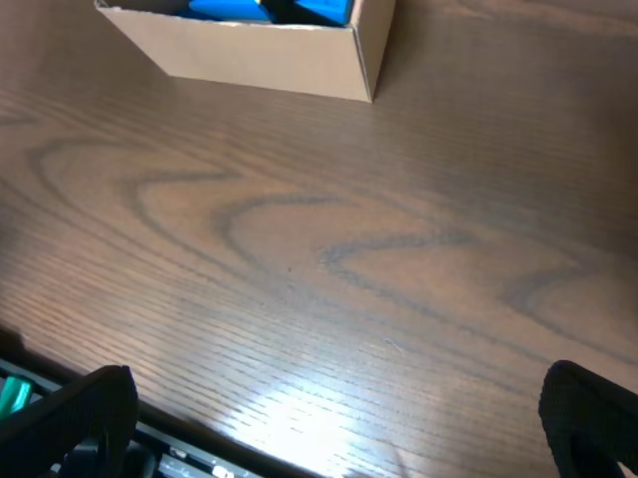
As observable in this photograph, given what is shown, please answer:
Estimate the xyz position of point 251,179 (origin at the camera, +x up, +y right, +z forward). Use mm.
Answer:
(49, -56, 363)

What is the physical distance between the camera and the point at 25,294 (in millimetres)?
392

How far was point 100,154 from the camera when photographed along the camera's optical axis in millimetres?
399

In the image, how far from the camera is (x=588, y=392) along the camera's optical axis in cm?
7.7

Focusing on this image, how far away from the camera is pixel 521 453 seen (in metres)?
0.287

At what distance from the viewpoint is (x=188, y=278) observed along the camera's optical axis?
14.20 inches

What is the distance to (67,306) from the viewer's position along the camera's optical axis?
380 mm

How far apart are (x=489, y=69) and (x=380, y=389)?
0.857ft

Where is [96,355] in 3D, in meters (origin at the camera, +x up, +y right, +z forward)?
(-0.098, -0.186, 0.367)

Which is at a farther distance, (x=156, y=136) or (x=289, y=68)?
(x=156, y=136)

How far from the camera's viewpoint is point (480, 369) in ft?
0.988

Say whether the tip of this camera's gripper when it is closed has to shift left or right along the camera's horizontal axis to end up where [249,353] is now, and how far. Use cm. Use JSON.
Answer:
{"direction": "left", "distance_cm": 5.7}

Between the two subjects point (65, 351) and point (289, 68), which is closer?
point (289, 68)

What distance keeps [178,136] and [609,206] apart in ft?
1.145

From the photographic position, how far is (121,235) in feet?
1.248

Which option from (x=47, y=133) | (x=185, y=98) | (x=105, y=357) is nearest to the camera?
(x=105, y=357)

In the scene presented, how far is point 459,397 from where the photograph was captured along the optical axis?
0.989 feet

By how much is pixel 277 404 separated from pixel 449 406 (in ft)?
0.417

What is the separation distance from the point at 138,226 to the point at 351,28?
243mm

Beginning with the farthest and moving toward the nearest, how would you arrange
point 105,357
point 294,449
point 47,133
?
point 47,133
point 105,357
point 294,449

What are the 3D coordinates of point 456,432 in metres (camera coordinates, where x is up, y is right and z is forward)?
(-0.135, 0.097, 0.298)

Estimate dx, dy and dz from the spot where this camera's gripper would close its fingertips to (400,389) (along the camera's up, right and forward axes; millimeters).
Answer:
(-75, 56, 216)

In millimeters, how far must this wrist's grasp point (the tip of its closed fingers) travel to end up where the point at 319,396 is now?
242

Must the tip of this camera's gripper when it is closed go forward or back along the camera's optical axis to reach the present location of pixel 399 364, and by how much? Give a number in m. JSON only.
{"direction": "forward", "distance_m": 0.219}

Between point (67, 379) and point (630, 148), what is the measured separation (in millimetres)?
481

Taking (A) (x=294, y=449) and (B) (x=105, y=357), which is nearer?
(A) (x=294, y=449)

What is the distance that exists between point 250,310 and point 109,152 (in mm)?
199
